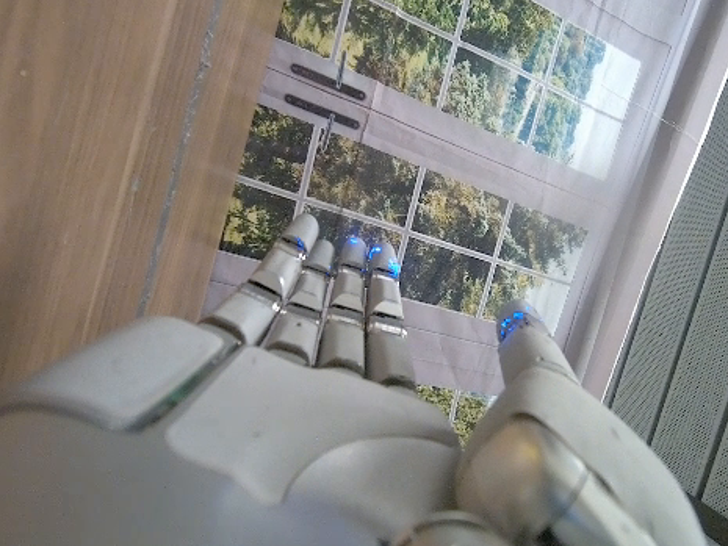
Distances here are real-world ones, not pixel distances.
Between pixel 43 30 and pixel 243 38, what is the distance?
1.020 ft

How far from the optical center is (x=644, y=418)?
1.216 meters

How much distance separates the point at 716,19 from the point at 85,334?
1145mm

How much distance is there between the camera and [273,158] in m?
0.610

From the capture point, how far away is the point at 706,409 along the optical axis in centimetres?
103.9

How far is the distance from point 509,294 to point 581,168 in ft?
0.936

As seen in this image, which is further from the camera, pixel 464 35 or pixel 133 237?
pixel 464 35

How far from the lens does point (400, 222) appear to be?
65.4 centimetres

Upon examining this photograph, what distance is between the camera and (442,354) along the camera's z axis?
70.0 centimetres

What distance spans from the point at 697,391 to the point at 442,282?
44.54 inches

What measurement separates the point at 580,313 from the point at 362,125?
593 millimetres

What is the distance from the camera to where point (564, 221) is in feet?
2.304

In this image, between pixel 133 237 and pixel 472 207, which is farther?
pixel 472 207

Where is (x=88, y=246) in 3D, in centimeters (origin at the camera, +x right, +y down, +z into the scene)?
(-17.4, -1.5, 24.6)

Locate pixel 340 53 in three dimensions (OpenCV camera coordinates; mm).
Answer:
(-35, -337, 608)

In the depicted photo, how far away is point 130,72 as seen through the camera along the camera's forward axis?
24.1 cm

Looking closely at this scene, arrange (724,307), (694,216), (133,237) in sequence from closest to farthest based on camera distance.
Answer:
(133,237), (724,307), (694,216)

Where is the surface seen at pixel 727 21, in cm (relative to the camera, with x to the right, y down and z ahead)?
(75.4, -48.4, 66.9)

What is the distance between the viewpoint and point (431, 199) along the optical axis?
0.658 metres

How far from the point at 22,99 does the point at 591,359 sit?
0.913 m

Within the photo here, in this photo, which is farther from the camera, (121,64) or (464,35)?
(464,35)

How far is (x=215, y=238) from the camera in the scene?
566 mm

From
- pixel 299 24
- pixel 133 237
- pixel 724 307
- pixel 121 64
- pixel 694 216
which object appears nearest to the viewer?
pixel 121 64
